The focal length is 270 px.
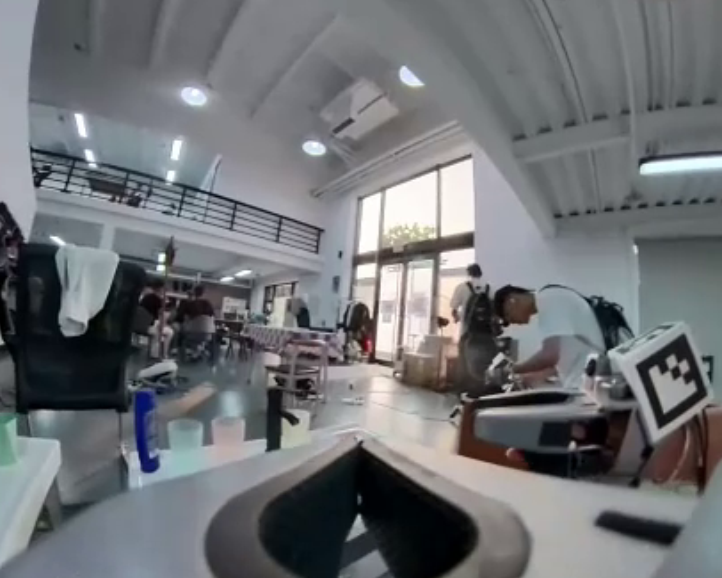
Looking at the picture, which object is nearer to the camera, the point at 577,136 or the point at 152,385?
the point at 577,136

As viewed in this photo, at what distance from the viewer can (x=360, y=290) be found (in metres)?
6.450

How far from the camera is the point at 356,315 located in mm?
5875

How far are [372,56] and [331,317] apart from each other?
18.458ft

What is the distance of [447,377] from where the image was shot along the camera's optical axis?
395.4 cm

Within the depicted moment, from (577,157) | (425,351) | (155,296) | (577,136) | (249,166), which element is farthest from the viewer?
(249,166)

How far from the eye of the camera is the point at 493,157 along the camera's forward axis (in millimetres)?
2064

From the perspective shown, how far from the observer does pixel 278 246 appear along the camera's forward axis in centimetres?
653.7

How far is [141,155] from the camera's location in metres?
4.846

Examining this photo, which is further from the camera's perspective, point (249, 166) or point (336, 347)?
point (249, 166)

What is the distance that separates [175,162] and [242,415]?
6464 millimetres

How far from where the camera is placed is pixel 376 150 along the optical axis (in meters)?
5.950

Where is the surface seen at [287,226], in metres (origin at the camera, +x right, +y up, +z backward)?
(-1.922, 1.641, -6.828)

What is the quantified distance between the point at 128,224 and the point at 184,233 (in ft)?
3.848

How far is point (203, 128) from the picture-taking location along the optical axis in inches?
207.08

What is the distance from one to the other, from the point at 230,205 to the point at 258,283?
274.0cm

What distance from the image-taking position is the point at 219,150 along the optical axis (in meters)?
5.627

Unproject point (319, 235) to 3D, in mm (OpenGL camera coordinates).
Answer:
(-1167, 1502, -7415)

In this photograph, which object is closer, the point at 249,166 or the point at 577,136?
the point at 577,136

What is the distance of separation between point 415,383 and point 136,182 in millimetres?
6880

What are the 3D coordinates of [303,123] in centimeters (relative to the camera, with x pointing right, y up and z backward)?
(-140.5, 407.8, -600.6)

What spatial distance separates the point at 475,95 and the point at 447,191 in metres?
3.839

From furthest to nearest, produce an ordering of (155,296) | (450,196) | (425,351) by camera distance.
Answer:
(450,196), (425,351), (155,296)
